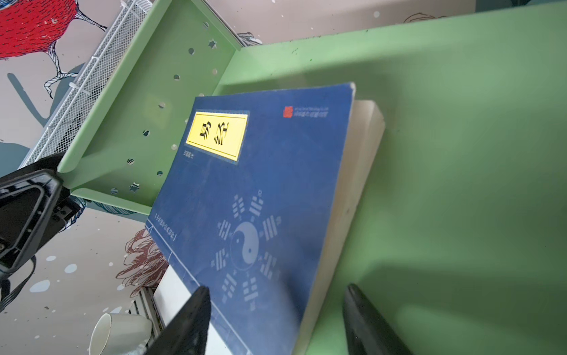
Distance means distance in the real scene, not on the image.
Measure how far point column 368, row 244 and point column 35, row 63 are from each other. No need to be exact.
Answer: ~0.66 metres
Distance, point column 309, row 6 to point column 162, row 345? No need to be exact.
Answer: ~0.50 metres
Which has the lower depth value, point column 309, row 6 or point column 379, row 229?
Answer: Point column 379, row 229
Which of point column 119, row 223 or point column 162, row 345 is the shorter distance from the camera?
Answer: Point column 162, row 345
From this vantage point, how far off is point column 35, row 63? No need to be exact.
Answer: ~0.42 metres
